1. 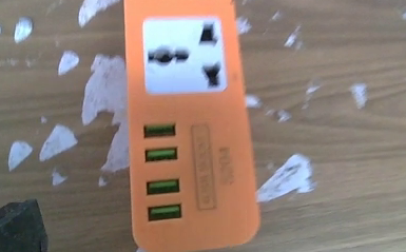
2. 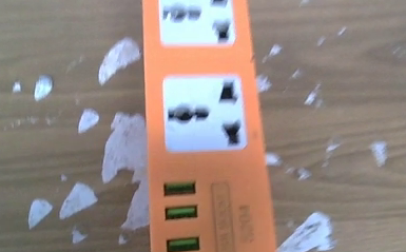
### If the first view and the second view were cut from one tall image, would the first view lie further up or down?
down

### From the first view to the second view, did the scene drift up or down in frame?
down

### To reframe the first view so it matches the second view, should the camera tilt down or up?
up

